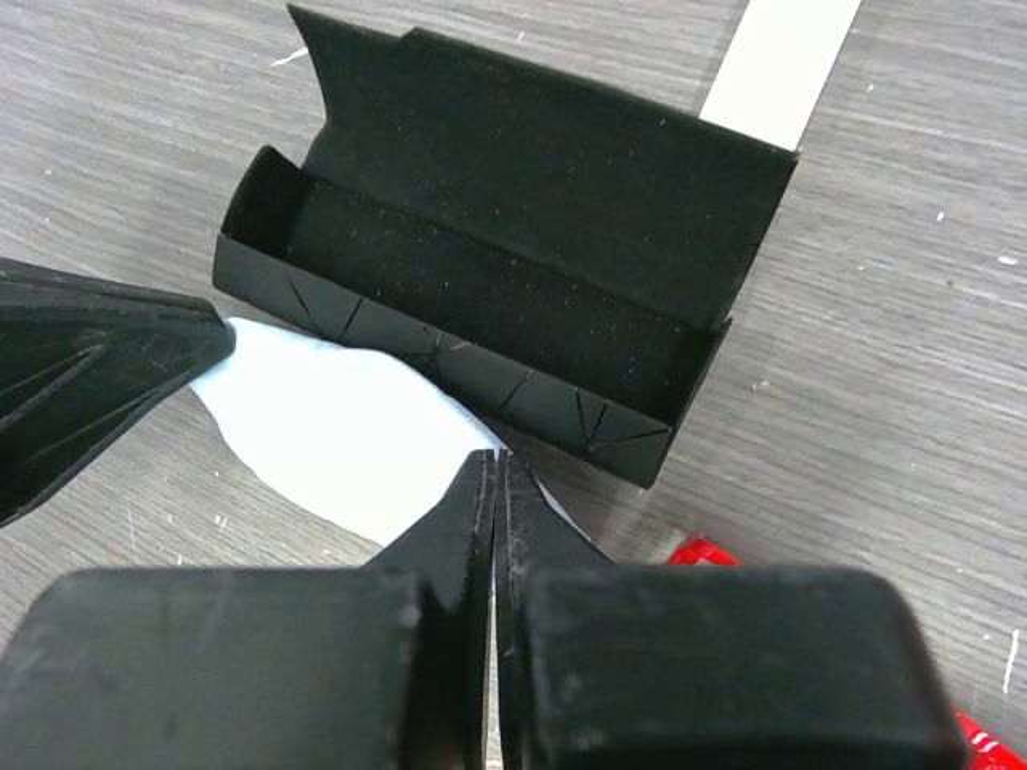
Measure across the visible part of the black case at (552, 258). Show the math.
Physical size: about 16.2 cm
Opposite edges: (260, 152), (728, 323)
Size in the image = sqrt((728 - 260)^2 + (323 - 152)^2) = 498 px
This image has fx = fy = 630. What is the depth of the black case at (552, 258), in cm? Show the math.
Distance = focal length * physical size / size in the image = 630 * 16.2 / 498 = 20.5 cm
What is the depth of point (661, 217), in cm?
18.6
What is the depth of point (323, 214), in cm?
23.5
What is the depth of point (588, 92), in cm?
15.9
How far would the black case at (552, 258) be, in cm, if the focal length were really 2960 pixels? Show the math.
Distance = focal length * physical size / size in the image = 2960 * 16.2 / 498 = 96.3 cm
